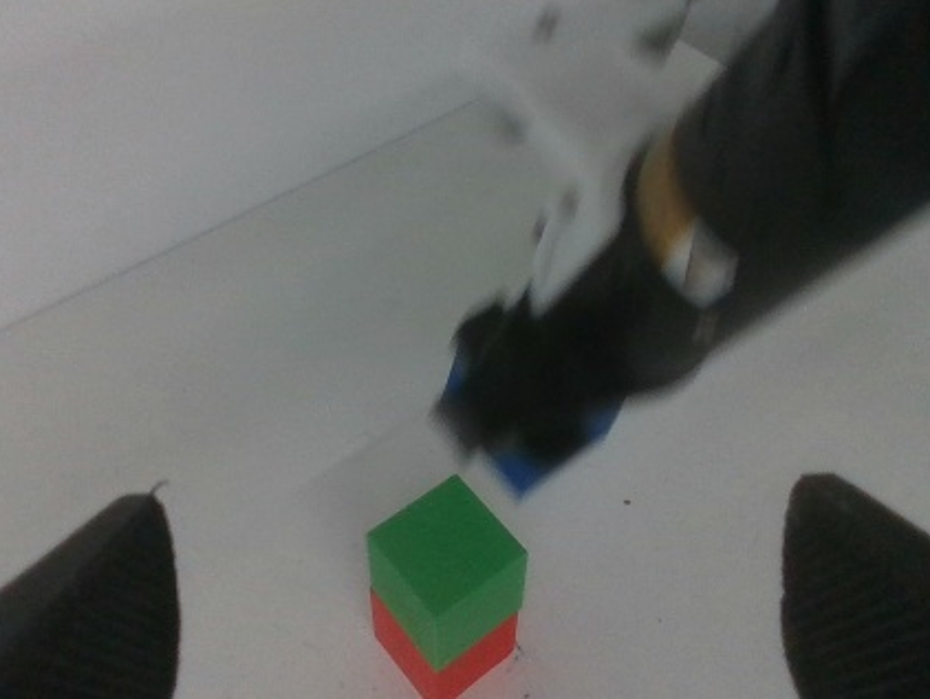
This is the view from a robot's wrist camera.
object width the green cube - 6.6 centimeters.
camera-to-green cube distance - 43.0 centimeters.
